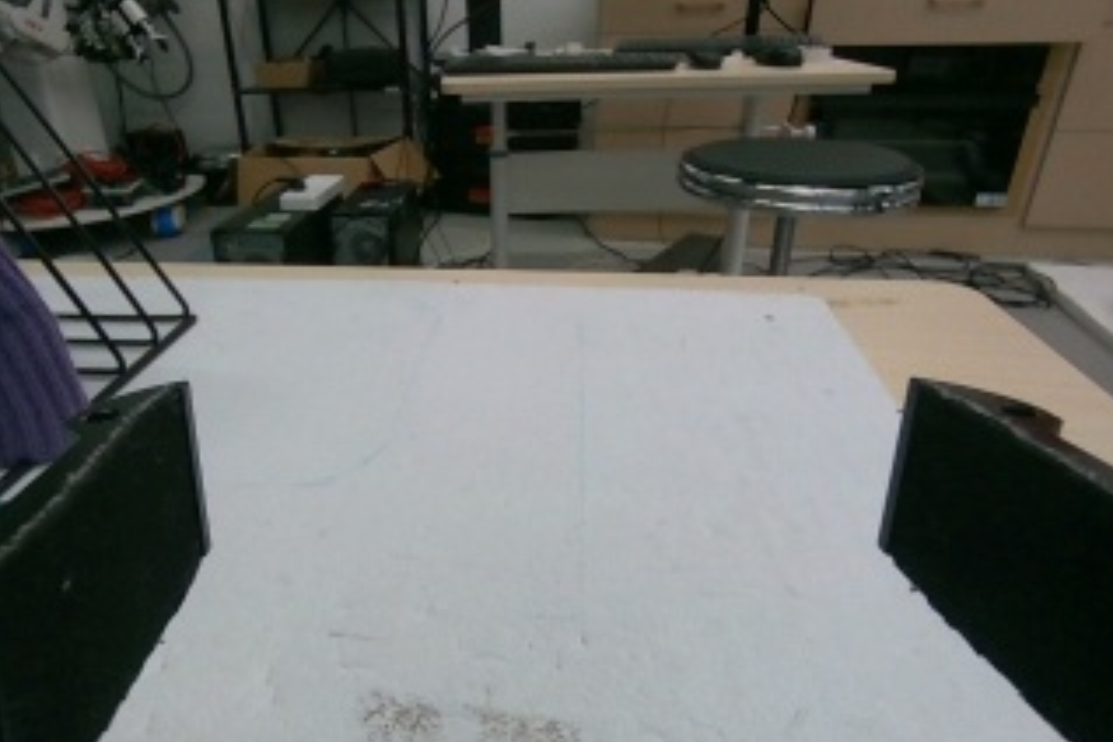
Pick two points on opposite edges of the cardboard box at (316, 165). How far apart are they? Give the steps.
Actual size ≈ 64.4 cm
Opposite edges: (240, 174), (421, 154)
Size in pixels = √((421 - 240)² + (174 - 154)²) = 182 px
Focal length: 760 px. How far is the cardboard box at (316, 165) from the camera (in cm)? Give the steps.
Distance = focal length × actual size / size in pixels = 760 × 64.4 / 182 = 268.9 cm
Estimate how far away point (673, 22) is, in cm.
225.3
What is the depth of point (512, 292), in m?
0.418
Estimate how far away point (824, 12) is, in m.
2.076
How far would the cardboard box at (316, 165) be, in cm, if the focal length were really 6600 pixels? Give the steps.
Distance = focal length × actual size / size in pixels = 6600 × 64.4 / 182 = 2335.4 cm
